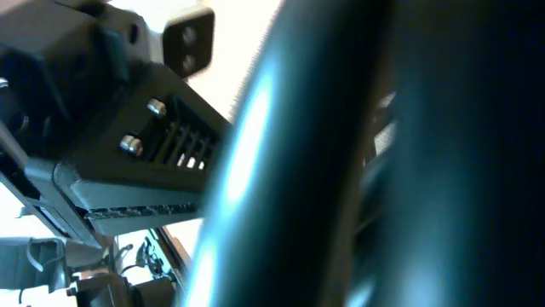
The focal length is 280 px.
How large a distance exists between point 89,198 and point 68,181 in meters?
0.011

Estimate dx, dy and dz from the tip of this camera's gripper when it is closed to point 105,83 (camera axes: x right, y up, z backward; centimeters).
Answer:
(-6.2, 6.1, -0.9)

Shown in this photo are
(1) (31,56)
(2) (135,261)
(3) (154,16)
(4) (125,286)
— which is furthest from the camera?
(2) (135,261)

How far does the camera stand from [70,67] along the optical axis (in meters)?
0.088

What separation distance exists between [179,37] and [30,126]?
8.5 cm

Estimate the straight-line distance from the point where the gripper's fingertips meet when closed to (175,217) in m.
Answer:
0.043

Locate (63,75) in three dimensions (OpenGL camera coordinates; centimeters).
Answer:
(-6.5, 2.4, -8.6)

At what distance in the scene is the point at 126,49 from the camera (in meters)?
0.102

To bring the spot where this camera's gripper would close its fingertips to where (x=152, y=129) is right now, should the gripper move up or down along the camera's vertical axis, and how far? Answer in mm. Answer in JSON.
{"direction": "up", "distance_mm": 44}

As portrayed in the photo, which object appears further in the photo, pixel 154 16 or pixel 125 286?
pixel 125 286

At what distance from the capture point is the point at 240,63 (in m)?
0.403

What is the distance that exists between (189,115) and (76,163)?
0.153 ft

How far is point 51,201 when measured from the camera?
3.86 inches

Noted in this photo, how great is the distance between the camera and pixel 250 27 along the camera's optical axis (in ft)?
1.294

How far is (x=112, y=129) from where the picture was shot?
0.316 feet

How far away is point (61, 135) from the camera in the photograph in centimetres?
8.9

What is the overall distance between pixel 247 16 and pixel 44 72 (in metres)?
0.367

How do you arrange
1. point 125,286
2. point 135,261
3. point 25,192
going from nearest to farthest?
point 25,192
point 125,286
point 135,261

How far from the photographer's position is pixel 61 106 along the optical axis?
0.088 metres

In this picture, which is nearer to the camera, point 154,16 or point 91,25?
point 91,25

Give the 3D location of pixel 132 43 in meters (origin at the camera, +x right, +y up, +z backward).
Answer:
(-0.053, 0.042, -0.106)

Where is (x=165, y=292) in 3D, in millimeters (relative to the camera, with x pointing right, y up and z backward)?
(-153, -206, -404)

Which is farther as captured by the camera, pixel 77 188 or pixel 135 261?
pixel 135 261

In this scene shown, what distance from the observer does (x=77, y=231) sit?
0.385ft

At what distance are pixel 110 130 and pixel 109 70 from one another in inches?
1.01

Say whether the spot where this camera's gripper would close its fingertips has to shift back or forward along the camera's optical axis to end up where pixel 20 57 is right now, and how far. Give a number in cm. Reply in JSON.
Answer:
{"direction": "back", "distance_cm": 1.8}

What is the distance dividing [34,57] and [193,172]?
5.8 cm
